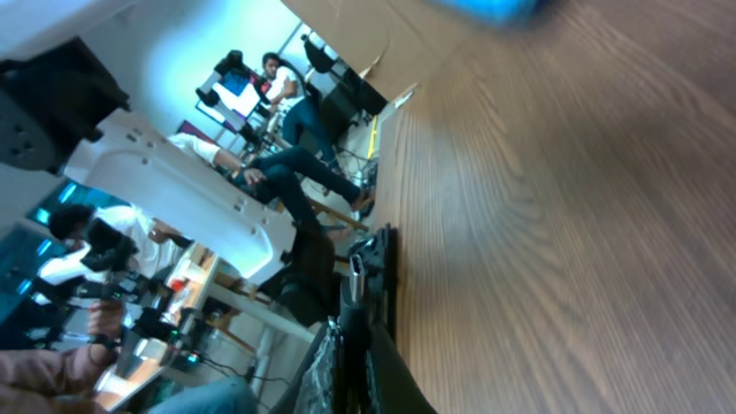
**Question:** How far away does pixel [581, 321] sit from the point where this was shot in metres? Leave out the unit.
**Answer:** 0.29

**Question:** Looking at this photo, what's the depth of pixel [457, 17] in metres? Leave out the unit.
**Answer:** 0.74

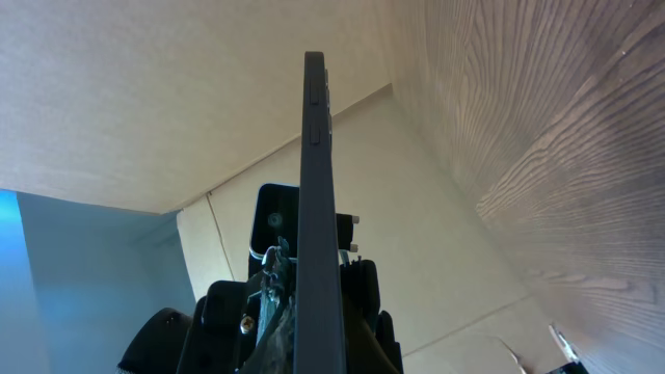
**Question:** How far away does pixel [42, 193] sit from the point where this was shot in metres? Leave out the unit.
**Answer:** 0.67

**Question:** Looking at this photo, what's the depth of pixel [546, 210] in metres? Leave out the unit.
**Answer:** 0.43

